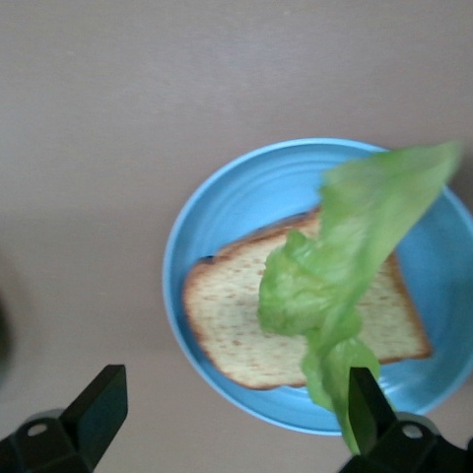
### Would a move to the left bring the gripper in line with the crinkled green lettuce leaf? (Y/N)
N

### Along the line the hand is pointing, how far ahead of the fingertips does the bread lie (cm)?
Around 8.7 cm

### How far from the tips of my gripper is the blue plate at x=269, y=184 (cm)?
Around 11.9 cm

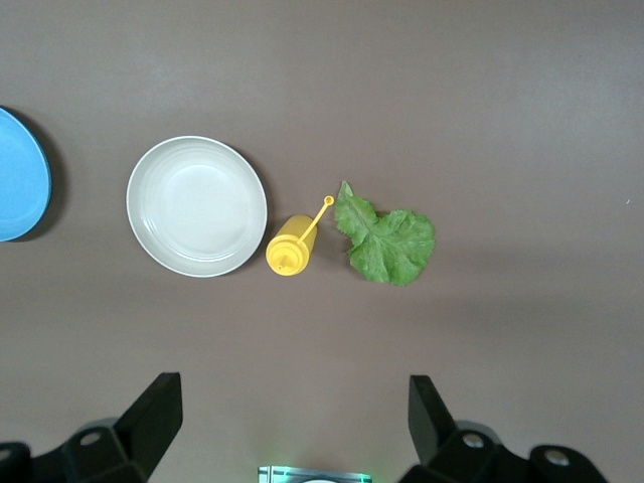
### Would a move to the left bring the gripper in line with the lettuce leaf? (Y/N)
N

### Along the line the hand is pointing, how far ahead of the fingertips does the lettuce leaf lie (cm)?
Around 38.6 cm

